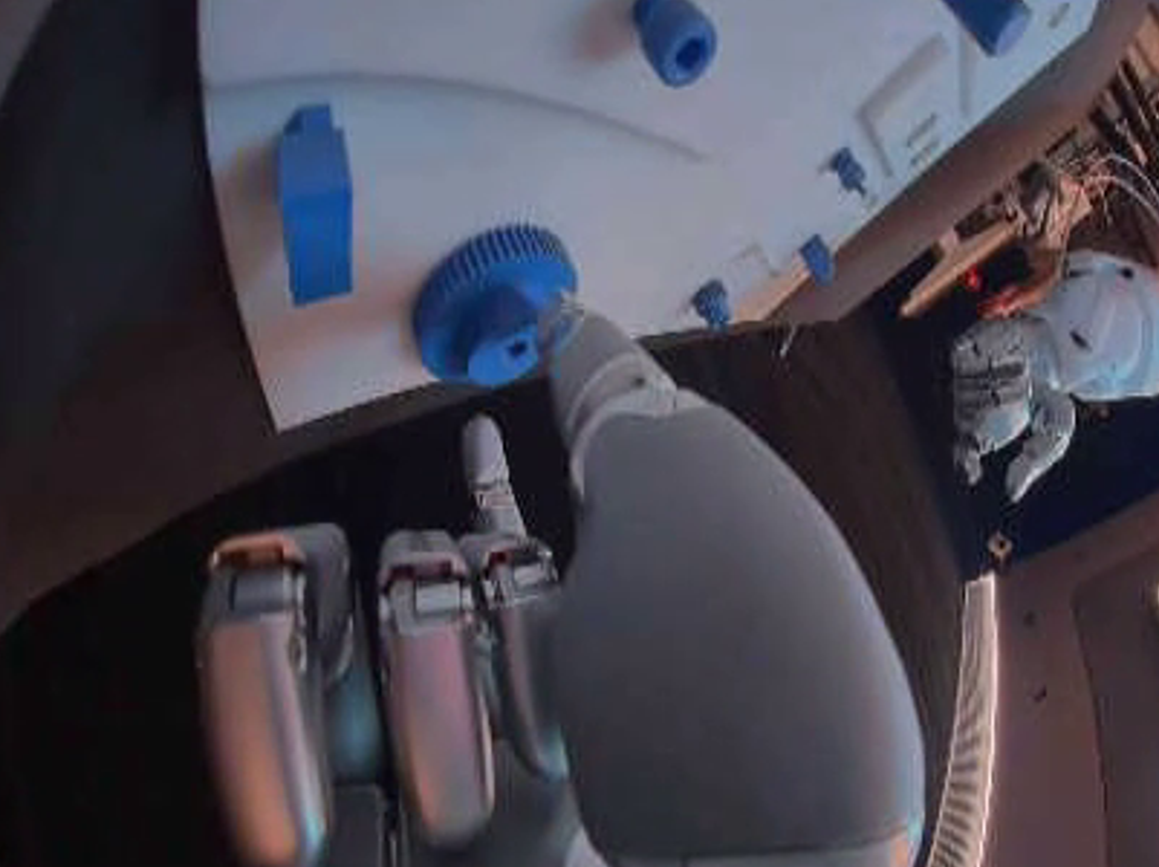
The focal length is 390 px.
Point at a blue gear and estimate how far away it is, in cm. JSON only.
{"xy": [492, 307], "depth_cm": 11.1}
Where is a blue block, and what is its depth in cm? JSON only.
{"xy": [316, 203], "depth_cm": 4.6}
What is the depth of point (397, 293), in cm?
10.5
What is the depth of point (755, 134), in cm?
11.3
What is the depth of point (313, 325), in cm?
9.4
